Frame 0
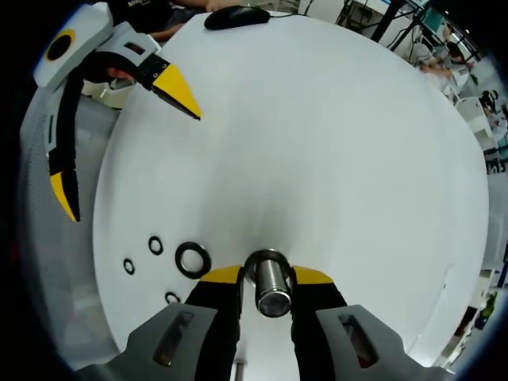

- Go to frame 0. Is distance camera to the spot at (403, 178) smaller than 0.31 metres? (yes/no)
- Yes
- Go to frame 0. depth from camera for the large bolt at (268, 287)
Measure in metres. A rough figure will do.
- 0.08 metres
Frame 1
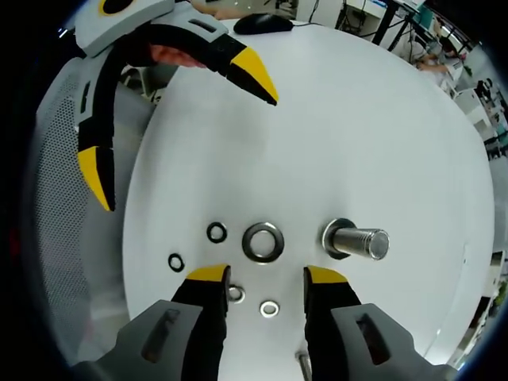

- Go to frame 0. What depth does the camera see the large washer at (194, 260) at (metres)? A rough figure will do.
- 0.14 metres
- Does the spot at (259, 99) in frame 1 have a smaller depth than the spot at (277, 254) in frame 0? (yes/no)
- No
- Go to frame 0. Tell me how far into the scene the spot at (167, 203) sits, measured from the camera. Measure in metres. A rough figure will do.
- 0.14 metres
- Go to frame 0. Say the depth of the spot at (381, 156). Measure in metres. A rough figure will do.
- 0.15 metres
